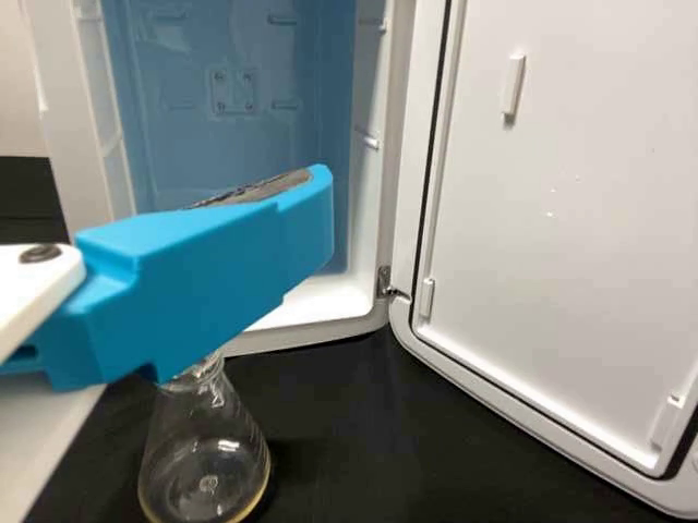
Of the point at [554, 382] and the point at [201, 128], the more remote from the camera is the point at [201, 128].
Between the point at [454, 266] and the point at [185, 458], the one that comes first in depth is the point at [185, 458].
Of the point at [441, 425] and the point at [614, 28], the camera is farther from the point at [441, 425].
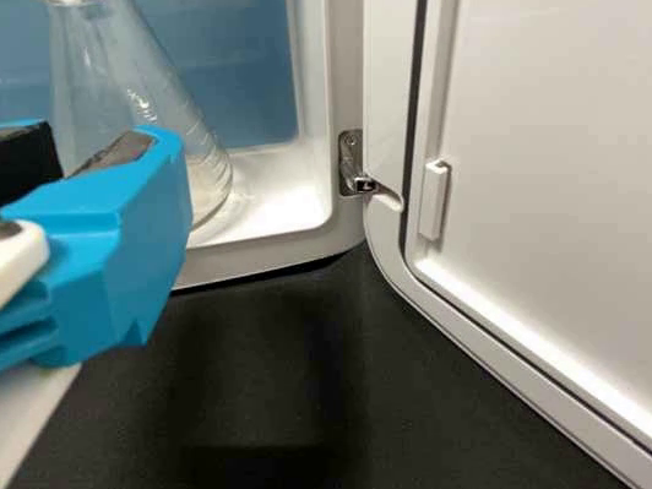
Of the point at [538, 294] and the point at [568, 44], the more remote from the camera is the point at [538, 294].
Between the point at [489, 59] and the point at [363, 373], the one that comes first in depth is the point at [489, 59].
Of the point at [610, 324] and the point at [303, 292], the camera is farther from the point at [303, 292].
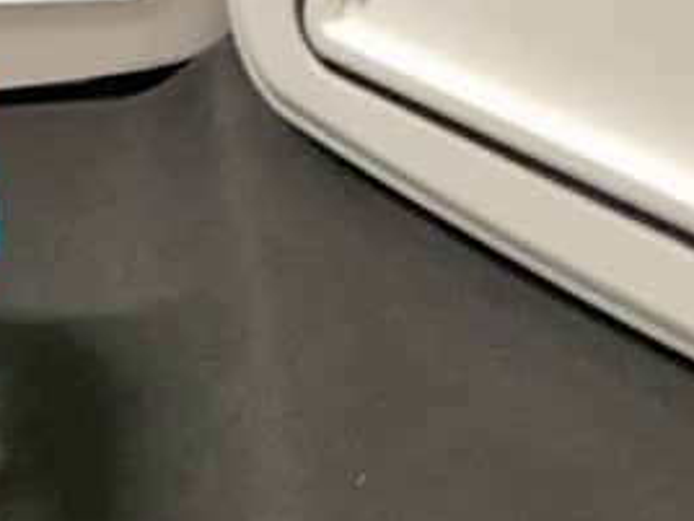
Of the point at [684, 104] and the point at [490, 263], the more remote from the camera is the point at [490, 263].
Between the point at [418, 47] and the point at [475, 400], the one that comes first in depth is the point at [475, 400].
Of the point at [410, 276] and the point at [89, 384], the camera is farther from the point at [410, 276].
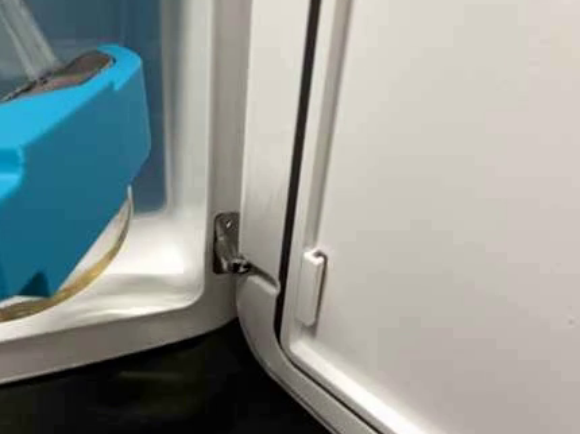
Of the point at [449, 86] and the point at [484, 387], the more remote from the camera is the point at [484, 387].
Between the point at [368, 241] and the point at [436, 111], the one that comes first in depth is the point at [436, 111].
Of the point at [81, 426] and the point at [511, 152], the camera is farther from the point at [81, 426].
